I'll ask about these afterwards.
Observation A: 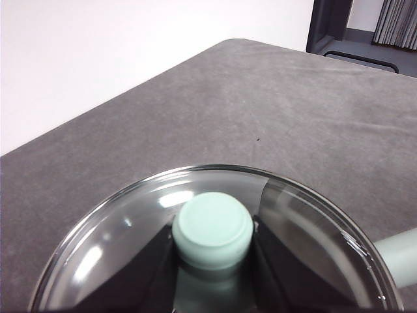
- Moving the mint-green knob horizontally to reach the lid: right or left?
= right
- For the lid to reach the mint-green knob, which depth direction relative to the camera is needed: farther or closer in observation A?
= closer
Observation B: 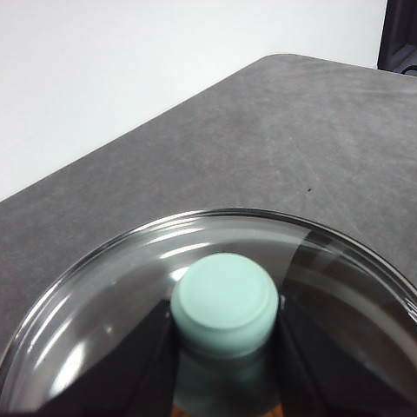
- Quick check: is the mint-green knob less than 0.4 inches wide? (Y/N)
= N.
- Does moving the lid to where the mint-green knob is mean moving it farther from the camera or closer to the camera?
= closer
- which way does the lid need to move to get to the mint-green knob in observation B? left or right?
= left
